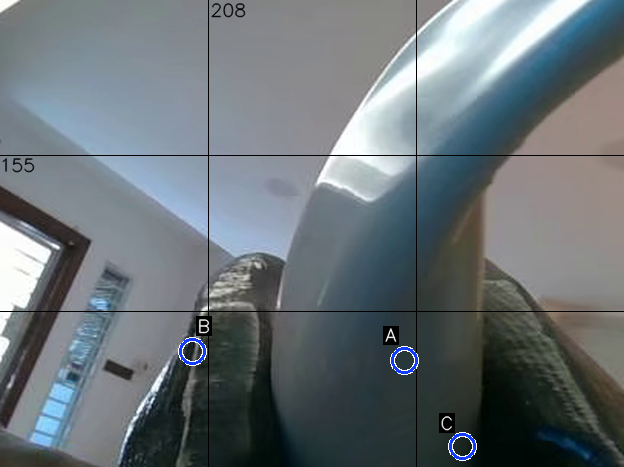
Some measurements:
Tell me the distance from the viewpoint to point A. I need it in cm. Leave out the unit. 5.6
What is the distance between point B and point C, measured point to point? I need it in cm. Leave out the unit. 2.9
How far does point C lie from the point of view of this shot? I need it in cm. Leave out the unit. 6.0
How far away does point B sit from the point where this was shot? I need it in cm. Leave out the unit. 6.4
